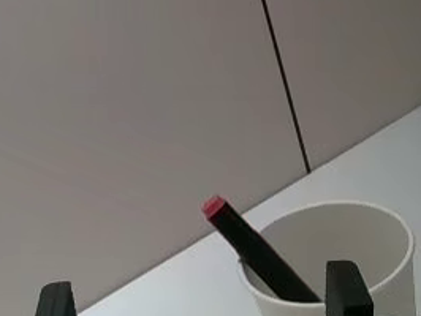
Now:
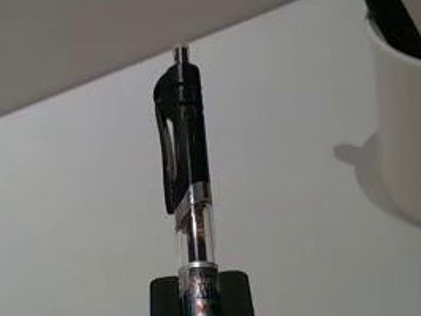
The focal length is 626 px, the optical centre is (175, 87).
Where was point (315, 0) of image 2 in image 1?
hidden
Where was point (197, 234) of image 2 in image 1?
out of view
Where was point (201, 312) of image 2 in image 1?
out of view
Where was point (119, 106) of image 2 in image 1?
out of view
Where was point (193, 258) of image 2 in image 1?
out of view
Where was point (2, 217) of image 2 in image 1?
out of view
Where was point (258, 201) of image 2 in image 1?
out of view
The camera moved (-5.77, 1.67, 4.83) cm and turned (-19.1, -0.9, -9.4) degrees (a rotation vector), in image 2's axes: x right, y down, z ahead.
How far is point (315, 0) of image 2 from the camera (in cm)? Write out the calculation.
Same point in image 1: hidden, so can't triangulate
Estimated depth ≈ 54.3 cm
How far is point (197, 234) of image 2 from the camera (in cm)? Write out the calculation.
Same point in image 1: out of view, so can't triangulate
Estimated depth ≈ 17.5 cm
